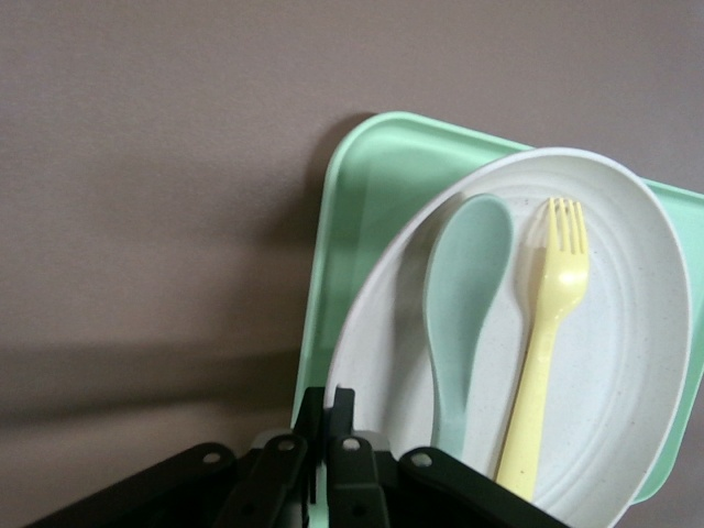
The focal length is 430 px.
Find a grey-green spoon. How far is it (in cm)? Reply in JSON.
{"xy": [470, 253], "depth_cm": 15.7}
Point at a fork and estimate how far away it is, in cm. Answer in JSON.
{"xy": [565, 268], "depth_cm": 18.3}
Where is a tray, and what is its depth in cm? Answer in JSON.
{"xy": [399, 158], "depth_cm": 19.6}
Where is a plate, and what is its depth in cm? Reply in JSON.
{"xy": [622, 345], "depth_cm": 21.3}
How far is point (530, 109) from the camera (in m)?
0.233
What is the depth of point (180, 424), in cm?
18.3
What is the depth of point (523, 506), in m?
0.093
